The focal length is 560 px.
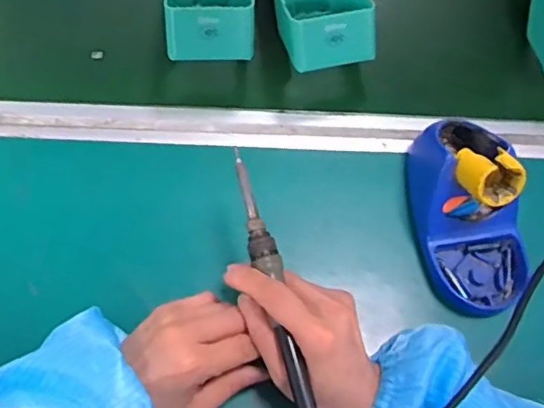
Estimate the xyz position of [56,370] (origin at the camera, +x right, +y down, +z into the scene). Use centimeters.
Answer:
(-14.0, 10.8, 35.8)

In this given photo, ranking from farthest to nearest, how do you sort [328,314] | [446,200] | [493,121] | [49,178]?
[493,121] → [49,178] → [446,200] → [328,314]

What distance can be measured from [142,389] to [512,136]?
1.271ft

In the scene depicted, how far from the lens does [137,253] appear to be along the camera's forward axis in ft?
1.569

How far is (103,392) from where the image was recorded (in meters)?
0.344

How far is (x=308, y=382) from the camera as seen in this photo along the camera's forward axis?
0.353 m

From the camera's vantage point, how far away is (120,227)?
486 mm

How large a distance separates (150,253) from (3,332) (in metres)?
0.134

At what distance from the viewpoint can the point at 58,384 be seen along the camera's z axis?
0.353m

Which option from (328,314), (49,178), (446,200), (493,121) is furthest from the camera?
(493,121)

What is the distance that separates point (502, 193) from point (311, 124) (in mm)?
175

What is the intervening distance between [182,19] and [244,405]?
12.76 inches

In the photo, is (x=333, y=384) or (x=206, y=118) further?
(x=206, y=118)

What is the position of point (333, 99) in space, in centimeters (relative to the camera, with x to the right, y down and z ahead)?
(5.9, -10.1, 54.4)

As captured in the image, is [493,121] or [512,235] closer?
[512,235]

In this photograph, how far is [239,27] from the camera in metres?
0.494

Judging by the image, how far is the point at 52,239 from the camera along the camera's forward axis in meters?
0.478

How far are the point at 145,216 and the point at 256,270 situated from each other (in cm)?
16.6

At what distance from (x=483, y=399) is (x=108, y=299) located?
29.7 cm

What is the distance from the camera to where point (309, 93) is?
0.542 meters

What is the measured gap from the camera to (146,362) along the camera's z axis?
1.190 ft

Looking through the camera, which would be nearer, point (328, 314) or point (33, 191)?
point (328, 314)

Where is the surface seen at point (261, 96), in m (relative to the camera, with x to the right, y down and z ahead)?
(-0.010, -0.104, 0.544)
